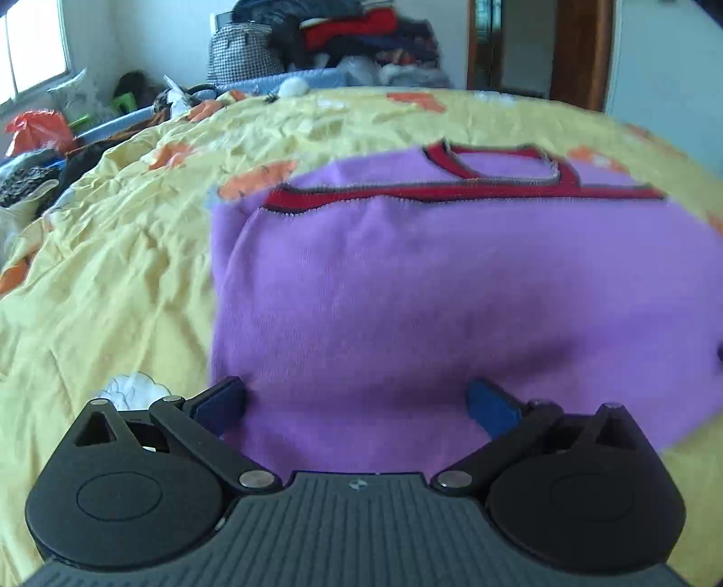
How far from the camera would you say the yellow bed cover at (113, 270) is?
21.6 centimetres
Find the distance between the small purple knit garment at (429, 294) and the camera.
15.7 centimetres
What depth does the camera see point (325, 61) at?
153.0 centimetres
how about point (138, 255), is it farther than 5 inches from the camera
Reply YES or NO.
YES
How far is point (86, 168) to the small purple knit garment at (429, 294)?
59.1 centimetres
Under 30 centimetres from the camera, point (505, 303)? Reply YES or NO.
YES
